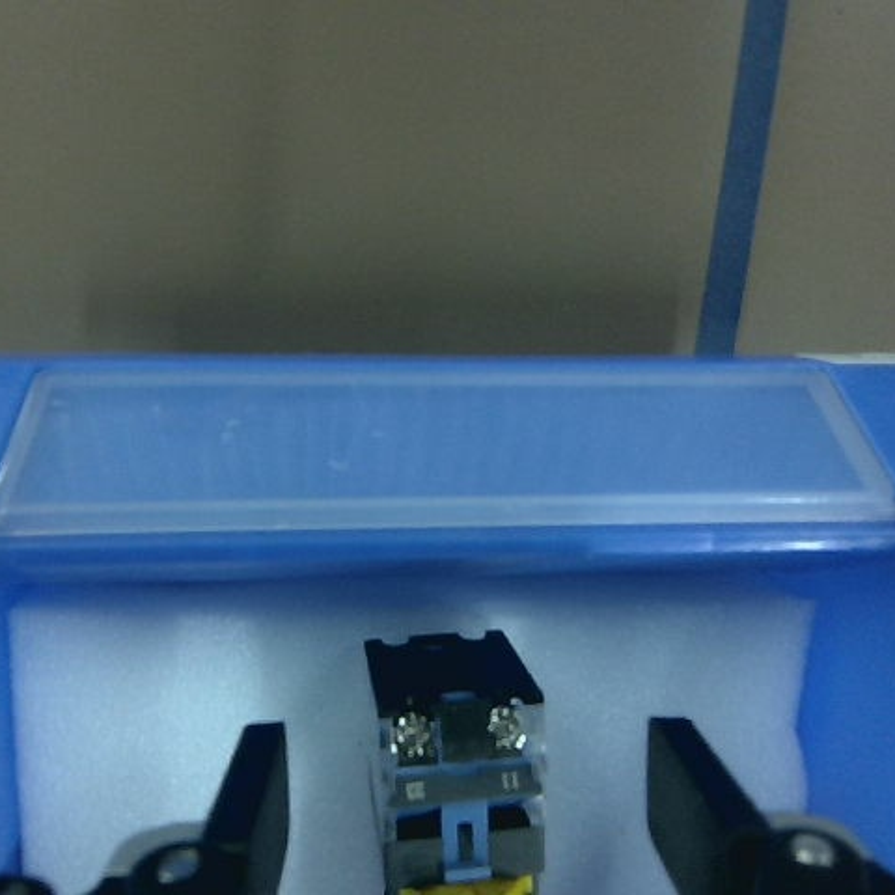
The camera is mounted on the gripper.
Q: In the gripper's own coordinates, how far up or down is the push-button from its approach axis in cm? Return JSON. Use signs: + is down.
A: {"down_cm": -0.5}
Q: Sideways distance, fingertips to the push-button in cm? Return JSON. Positive means left.
A: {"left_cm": 0.2}
